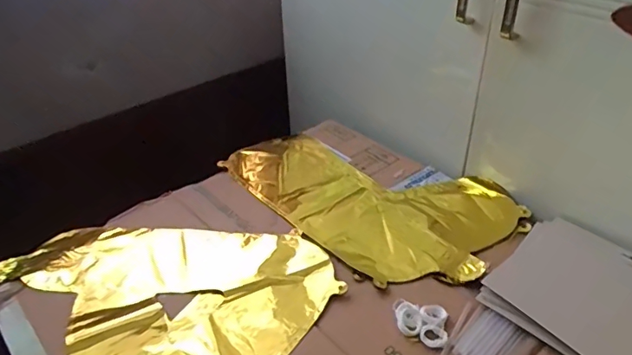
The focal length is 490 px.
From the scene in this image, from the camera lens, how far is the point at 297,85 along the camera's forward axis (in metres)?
1.151

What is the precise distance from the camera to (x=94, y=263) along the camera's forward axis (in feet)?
2.017

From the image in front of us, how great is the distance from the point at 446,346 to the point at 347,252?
16.2 cm

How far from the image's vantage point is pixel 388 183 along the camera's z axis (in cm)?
73.3

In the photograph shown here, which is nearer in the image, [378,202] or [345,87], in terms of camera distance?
[378,202]

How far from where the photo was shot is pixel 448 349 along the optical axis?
0.500m

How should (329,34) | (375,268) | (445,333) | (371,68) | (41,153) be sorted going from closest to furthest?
(445,333) < (375,268) < (41,153) < (329,34) < (371,68)

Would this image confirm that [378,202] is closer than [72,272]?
No

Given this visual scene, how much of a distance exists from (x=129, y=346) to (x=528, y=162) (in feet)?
1.759

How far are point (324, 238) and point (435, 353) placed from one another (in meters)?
0.201

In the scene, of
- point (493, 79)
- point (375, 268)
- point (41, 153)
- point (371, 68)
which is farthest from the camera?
point (371, 68)

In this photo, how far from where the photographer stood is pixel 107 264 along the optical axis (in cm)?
61.2

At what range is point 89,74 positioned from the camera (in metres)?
0.965

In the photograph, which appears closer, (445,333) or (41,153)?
(445,333)

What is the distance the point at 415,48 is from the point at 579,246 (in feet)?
2.862

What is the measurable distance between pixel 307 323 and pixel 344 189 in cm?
24.3

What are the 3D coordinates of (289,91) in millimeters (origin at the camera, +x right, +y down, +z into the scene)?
(-60, -198, 1132)

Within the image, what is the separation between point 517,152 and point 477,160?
6.3cm

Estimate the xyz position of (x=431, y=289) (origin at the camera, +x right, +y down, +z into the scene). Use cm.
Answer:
(13.1, 12.8, 56.5)

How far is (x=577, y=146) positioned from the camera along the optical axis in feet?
1.977

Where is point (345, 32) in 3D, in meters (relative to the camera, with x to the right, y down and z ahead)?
(0.072, -0.355, 1.203)

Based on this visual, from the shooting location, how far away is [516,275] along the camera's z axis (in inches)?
22.40

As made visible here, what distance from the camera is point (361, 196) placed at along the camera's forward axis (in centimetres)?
70.2
